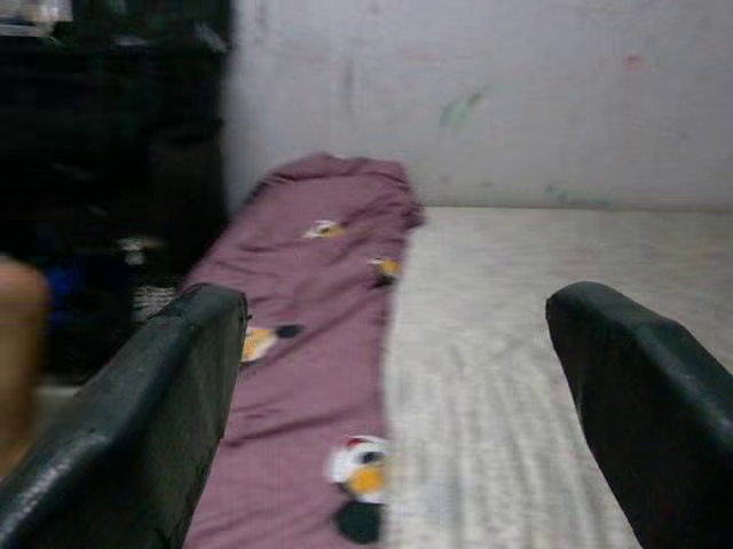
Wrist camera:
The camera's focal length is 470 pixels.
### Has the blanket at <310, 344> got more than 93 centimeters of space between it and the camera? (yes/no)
no

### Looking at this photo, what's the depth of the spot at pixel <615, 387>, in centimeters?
I'd say 7.9 centimeters.

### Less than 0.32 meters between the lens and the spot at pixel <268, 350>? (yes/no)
no

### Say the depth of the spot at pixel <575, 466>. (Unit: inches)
Its depth is about 21.8 inches.

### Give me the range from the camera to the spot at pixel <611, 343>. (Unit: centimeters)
7.9 centimeters from the camera.

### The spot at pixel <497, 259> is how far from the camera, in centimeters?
I'd say 104.8 centimeters.

